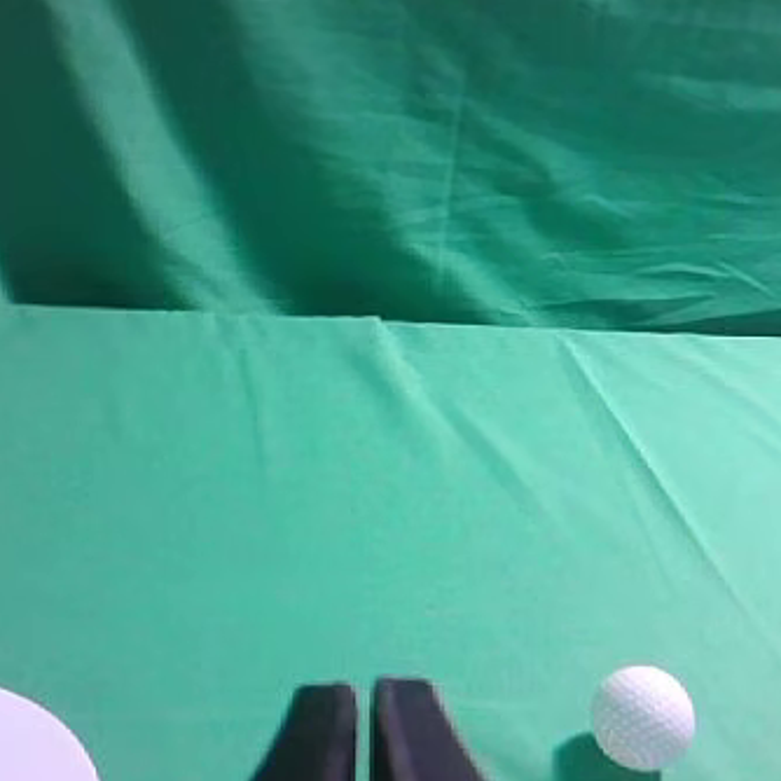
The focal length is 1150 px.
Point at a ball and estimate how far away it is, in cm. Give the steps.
Location: (644, 709)
Edge pixels: (643, 667), (643, 770)
Apparent size = 770 - 667 = 103 px
Actual size ≈ 3.9 cm
Distance from the camera = focal length × actual size / apparent size = 1150 × 3.9 / 103 = 43.5 cm
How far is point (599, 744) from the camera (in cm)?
45.4
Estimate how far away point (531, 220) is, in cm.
79.7
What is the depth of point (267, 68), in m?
0.707
